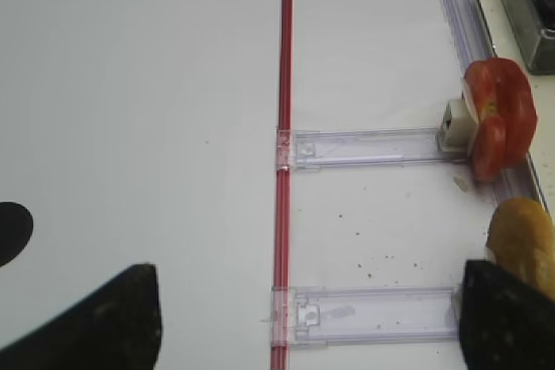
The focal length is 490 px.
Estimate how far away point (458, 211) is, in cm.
36.9
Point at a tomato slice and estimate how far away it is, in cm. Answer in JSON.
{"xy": [489, 149], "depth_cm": 34.2}
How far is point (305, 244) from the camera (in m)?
0.363
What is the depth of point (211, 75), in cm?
46.5
